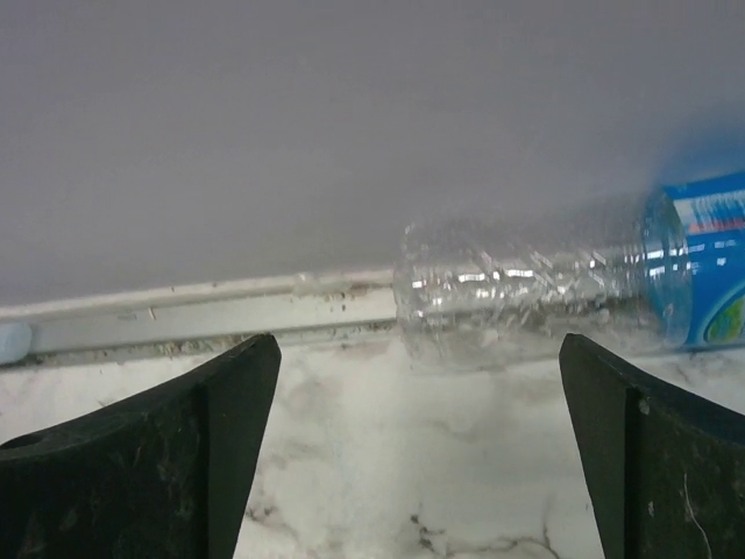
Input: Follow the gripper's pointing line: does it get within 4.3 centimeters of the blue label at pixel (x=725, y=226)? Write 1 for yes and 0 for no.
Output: 0
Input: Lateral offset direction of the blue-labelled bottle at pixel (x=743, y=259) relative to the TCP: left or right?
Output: Right!
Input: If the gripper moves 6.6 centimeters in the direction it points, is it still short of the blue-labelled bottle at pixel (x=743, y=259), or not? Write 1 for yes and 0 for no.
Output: 0
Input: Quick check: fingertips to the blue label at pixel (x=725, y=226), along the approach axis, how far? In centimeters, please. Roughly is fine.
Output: 4 centimeters more.
